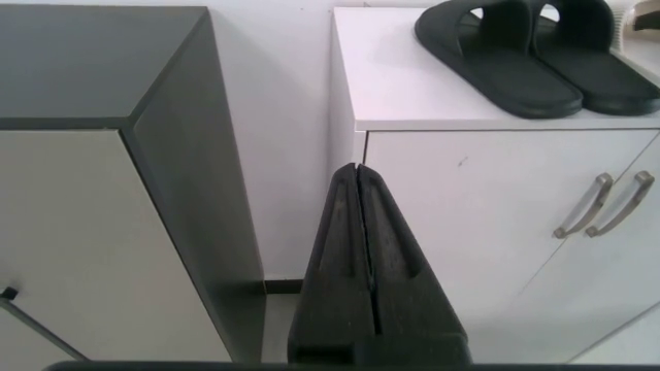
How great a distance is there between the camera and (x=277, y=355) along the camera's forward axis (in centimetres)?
78.8

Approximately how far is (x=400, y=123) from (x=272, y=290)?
70.8cm

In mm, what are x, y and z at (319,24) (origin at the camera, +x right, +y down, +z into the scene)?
(-14, -227, 459)

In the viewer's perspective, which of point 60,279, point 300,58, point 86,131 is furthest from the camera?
point 300,58

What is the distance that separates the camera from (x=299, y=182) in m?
0.647

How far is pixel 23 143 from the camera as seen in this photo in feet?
0.767

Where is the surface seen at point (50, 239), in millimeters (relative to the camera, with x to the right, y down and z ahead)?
(-252, 45, 301)

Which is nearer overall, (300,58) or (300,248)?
(300,58)

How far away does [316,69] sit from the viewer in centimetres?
50.1

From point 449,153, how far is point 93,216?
0.311 m

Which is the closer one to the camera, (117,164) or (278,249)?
(117,164)

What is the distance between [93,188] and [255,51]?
0.992 feet

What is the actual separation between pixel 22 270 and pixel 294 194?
0.415m

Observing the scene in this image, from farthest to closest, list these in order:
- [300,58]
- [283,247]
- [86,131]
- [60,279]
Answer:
[283,247] > [300,58] > [60,279] > [86,131]

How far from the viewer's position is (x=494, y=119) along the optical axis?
279mm

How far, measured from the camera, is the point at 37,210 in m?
0.276

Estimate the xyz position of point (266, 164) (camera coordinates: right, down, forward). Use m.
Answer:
(-0.114, -0.046, 0.613)

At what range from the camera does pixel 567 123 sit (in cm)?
27.8

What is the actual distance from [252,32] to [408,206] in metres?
0.325

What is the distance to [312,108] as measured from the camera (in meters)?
0.543

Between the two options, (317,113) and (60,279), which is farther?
(317,113)

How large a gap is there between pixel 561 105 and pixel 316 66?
32.8 centimetres

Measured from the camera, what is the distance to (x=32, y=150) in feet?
0.779
